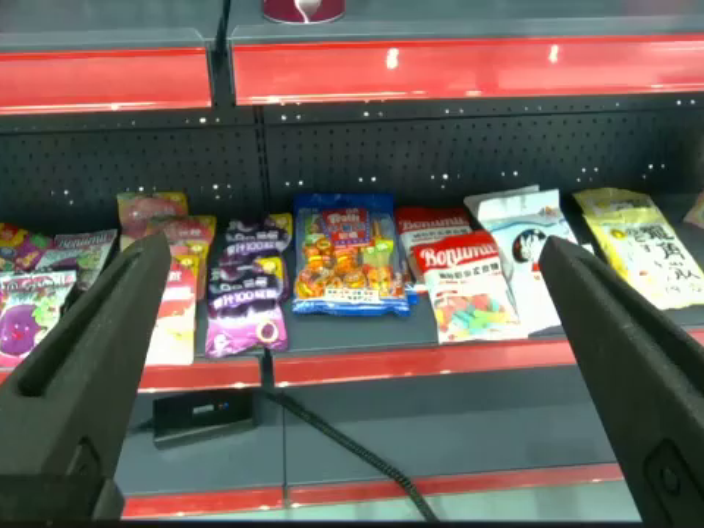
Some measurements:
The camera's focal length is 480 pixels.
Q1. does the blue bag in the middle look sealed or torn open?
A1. it looks sealed

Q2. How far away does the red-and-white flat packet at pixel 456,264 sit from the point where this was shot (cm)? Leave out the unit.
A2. 68.8

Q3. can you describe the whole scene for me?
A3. a dark shelf unit with red front edges holds a row of colorful snack and candy bags. two dark gripper fingers reach in from the left and right sides. on the lower level there's a black object and a coiled black cable.

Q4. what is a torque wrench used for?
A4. it's used to tighten a bolt or nut to a specific torque.

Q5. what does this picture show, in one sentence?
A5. it shows colorful packaged sweets on a dark store-style shelf with red trim, seen between two black gripper fingers.

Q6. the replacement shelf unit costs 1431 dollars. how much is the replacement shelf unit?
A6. it costs 1431 dollars.

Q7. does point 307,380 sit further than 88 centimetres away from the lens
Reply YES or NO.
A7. NO

